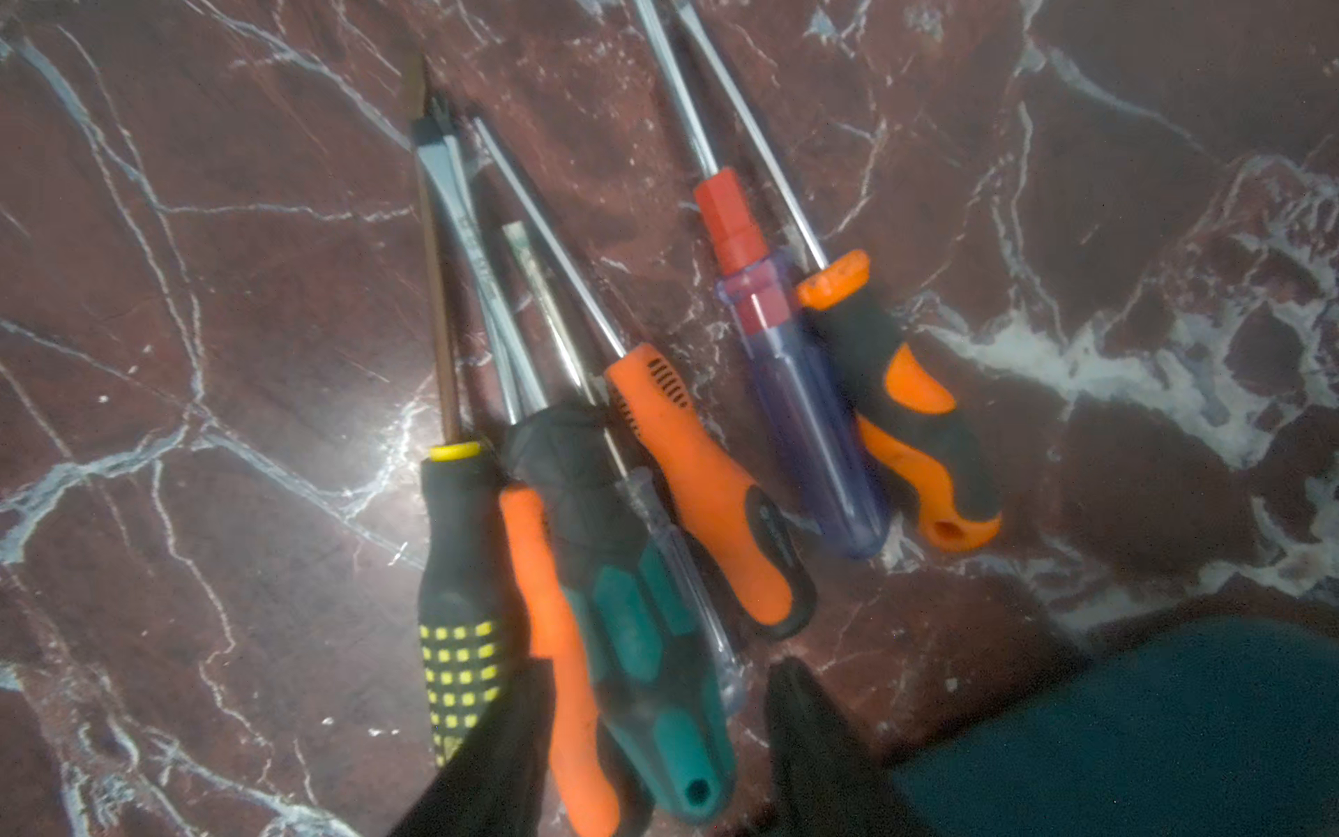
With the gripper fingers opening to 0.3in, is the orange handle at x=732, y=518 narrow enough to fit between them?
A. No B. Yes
A.
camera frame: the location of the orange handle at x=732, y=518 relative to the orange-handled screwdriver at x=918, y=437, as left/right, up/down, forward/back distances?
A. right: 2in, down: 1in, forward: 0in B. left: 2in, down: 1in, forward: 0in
B.
